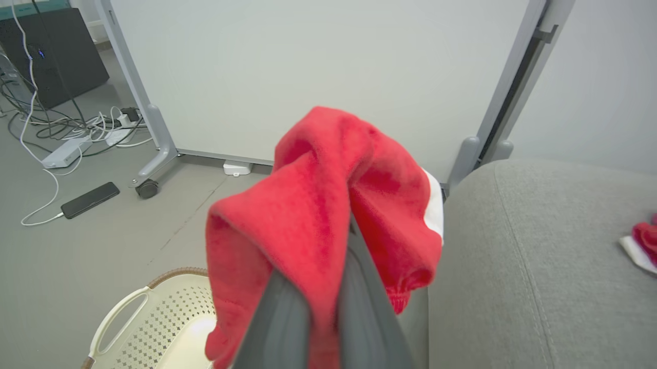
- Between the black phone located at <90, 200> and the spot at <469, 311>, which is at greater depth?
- the black phone located at <90, 200>
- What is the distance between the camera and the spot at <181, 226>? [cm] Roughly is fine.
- around 71 cm
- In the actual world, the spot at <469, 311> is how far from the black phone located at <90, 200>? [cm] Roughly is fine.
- around 107 cm
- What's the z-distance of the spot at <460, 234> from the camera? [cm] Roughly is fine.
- around 36 cm
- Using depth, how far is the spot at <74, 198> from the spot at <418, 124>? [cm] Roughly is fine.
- around 112 cm
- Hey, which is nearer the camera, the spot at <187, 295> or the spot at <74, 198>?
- the spot at <187, 295>
